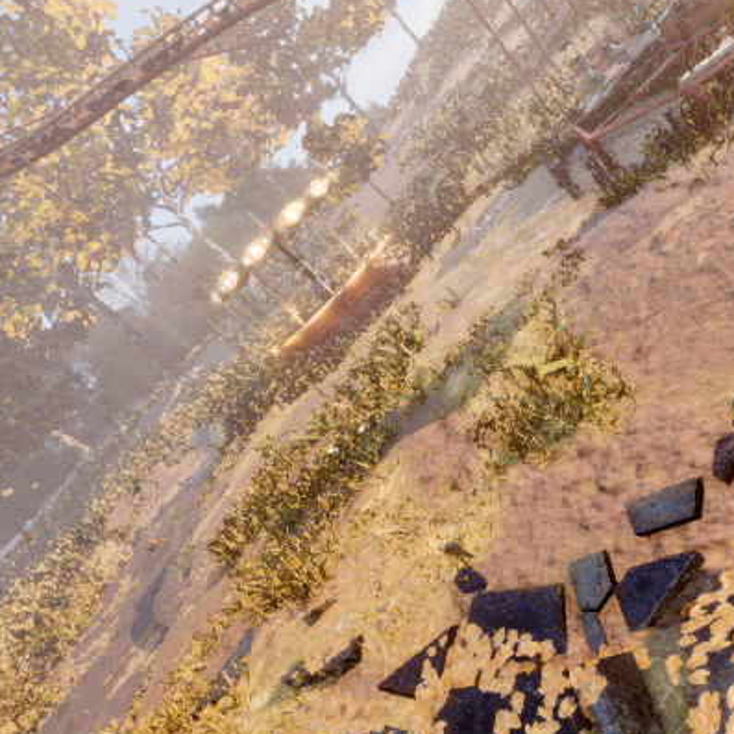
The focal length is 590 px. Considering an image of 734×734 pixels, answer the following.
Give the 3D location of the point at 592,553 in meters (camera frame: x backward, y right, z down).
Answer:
(-4.82, 1.97, 1.63)

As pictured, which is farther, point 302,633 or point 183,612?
point 183,612

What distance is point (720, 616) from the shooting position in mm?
3312

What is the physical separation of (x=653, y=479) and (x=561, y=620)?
1514mm

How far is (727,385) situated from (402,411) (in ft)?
22.1

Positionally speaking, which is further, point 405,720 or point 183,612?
point 183,612

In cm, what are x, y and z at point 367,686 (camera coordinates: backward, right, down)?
(-587, 0, 335)

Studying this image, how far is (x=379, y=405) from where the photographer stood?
12155 mm

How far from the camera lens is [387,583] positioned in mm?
6591

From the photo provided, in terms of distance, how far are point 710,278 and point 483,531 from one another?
386cm

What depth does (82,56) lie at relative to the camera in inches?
2313

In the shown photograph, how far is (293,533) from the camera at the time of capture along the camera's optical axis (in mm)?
10838

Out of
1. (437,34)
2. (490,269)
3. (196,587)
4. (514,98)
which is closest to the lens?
(196,587)

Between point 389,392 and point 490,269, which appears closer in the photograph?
point 389,392

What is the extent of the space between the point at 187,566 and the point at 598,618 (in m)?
15.6

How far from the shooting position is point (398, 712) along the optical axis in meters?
5.24

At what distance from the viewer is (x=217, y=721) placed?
22.5ft

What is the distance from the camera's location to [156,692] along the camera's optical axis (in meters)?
10.1

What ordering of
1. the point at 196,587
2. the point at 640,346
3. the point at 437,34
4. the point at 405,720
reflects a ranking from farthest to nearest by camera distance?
the point at 437,34, the point at 196,587, the point at 640,346, the point at 405,720

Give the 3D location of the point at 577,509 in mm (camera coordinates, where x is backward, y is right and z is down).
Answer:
(-5432, 2051, 1387)

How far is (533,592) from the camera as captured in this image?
485 centimetres

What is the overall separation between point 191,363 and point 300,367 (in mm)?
53421

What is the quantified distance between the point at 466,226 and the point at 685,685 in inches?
808
